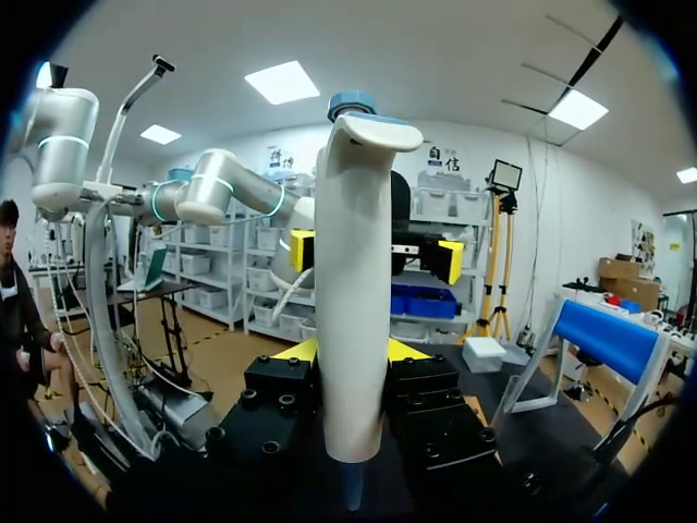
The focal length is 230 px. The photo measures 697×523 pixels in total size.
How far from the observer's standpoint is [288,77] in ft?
5.302

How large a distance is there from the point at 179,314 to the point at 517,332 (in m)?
4.350

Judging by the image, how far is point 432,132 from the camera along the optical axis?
2.287m

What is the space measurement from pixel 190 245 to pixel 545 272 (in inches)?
175.27

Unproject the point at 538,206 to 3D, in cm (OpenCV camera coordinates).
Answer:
(218.4, -56.6, 201.6)

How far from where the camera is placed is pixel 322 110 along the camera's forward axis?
2306 mm

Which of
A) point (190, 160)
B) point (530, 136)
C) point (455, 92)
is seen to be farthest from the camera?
point (190, 160)

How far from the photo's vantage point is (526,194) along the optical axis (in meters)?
2.049

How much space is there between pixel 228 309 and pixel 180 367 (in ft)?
4.257

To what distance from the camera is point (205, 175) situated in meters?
0.443

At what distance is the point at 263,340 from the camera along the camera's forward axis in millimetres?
2206

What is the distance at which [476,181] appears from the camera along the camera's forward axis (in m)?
2.196

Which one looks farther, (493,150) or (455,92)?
(493,150)

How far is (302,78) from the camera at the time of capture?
1649 mm

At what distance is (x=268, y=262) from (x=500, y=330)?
2844 mm

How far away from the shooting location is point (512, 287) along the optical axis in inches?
83.58

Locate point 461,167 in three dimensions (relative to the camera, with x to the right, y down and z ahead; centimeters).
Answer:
(120.0, -97.1, 222.9)

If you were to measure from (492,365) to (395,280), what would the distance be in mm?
1930

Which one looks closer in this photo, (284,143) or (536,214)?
(536,214)

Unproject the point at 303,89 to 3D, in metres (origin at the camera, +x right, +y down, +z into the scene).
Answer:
(-0.500, -1.644, 1.830)

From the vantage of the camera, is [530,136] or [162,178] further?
[162,178]

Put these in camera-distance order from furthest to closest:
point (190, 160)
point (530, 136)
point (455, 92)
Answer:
point (190, 160), point (530, 136), point (455, 92)

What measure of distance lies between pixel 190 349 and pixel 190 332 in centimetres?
41.7
